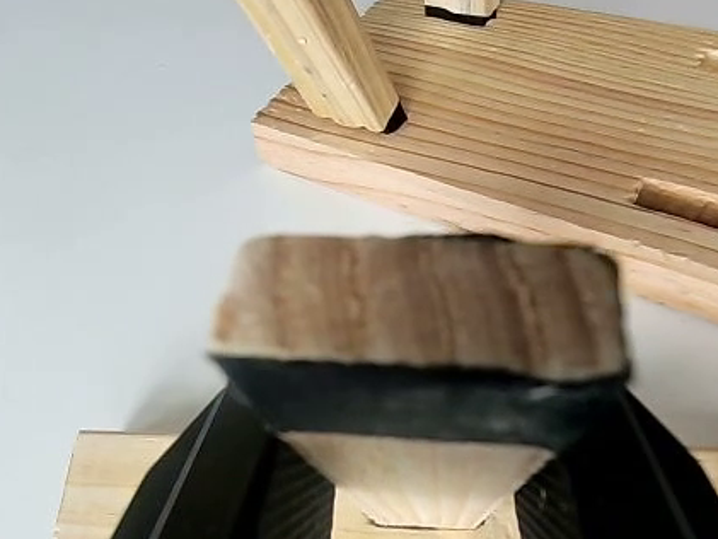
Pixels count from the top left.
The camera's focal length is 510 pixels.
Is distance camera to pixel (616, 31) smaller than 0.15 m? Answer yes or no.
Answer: no
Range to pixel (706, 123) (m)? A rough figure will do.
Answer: 0.19
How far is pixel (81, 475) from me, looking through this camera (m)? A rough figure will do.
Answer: 0.16
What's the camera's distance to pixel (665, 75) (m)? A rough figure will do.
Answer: 0.21
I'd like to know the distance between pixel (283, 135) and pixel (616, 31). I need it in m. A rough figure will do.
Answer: 0.16
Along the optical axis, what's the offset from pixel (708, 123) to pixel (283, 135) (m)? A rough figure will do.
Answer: 0.04
